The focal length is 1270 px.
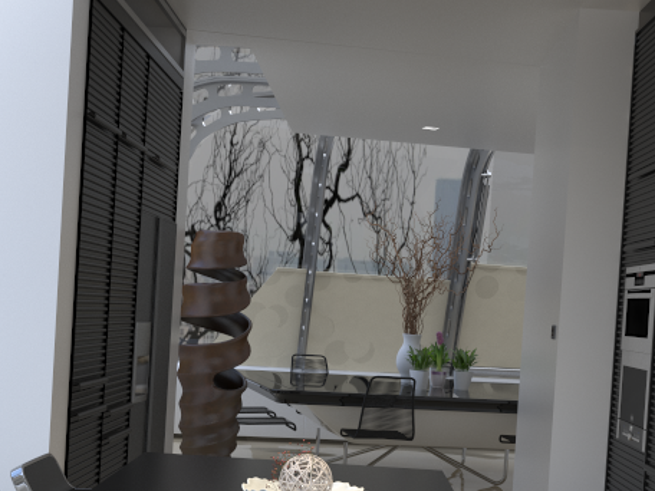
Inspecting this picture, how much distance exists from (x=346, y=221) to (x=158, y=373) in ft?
20.3

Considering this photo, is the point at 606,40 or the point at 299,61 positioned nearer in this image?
the point at 606,40

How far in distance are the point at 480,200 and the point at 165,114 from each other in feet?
21.3

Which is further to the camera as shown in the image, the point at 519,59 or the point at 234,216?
the point at 234,216

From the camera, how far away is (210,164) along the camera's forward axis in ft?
41.1

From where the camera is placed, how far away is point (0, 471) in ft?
15.5

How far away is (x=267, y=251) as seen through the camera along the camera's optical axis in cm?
1284

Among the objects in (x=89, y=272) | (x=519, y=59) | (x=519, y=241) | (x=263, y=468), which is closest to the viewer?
(x=263, y=468)

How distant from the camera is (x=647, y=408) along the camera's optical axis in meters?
5.41

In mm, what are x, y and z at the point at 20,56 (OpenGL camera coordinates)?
(-1139, 698, -4806)

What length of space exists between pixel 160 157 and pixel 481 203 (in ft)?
22.0

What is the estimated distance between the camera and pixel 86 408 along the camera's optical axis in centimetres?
532

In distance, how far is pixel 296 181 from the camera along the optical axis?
41.7ft

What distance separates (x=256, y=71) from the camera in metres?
9.32

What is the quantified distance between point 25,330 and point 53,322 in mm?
114

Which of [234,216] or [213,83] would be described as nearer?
[213,83]

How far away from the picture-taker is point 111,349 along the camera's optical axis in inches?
225

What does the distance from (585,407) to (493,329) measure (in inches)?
286

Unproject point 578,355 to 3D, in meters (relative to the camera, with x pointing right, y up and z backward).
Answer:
(1.23, -0.54, -6.20)

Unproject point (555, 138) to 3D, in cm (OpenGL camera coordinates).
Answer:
(121, 57, -684)

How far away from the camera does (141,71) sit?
6.14 metres

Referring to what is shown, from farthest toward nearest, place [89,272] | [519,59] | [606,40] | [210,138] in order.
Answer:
[210,138] → [519,59] → [606,40] → [89,272]

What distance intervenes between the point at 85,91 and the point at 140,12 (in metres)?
2.03
